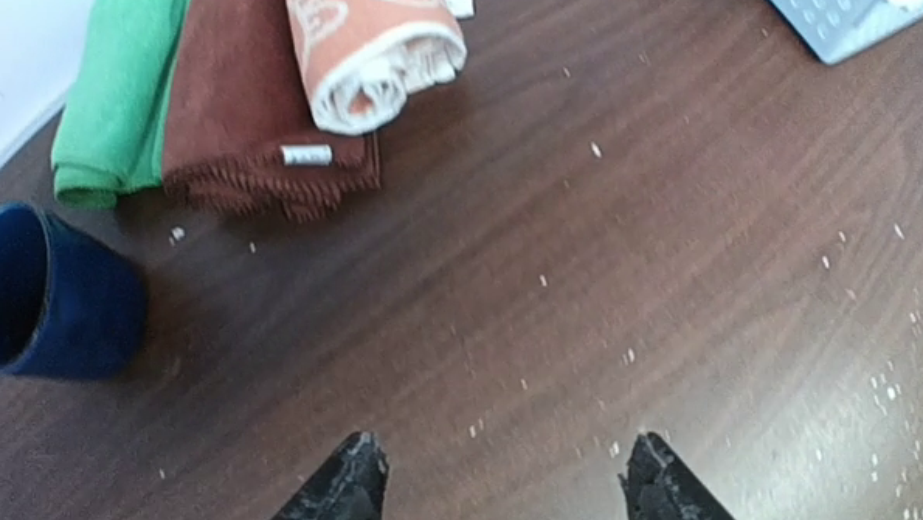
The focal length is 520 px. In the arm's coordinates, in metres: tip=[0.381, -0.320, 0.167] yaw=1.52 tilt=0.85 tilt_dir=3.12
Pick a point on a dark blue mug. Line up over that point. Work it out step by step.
Dark blue mug: pixel (65, 298)
Spot straight below the gripper: (510, 432)
Error right in the picture ≈ -0.206 m
Error up in the picture ≈ 0.037 m
Picture right, in the arm's axes = (cos(yaw), sin(yaw)) = (cos(1.52), sin(1.52)) = (0.051, 0.999)
Picture up, in the arm's axes = (-sin(yaw), cos(yaw)) = (-0.999, 0.051)
Move = error right × picture right + error up × picture up = -0.206 × (0.051, 0.999) + 0.037 × (-0.999, 0.051) = (-0.047, -0.204) m
Target = tip + move = (0.381, -0.320) + (-0.047, -0.204) = (0.334, -0.524) m
Length of the move = √((-0.047)² + (-0.204)²) = 0.209 m
Lined up already (within 0.02 m)? 0.209 ≥ 0.02, so no
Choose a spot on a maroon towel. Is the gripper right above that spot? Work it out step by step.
Maroon towel: pixel (238, 97)
Spot straight below the gripper: (510, 432)
Error right in the picture ≈ -0.136 m
Error up in the picture ≈ 0.149 m
Picture right, in the arm's axes = (cos(yaw), sin(yaw)) = (cos(1.52), sin(1.52)) = (0.051, 0.999)
Picture up, in the arm's axes = (-sin(yaw), cos(yaw)) = (-0.999, 0.051)
Move = error right × picture right + error up × picture up = -0.136 × (0.051, 0.999) + 0.149 × (-0.999, 0.051) = (-0.156, -0.128) m
Target = tip + move = (0.381, -0.320) + (-0.156, -0.128) = (0.225, -0.448) m
Length of the move = √((-0.156)² + (-0.128)²) = 0.202 m
Lined up (within 0.02 m)? 0.202 ≥ 0.02, so no
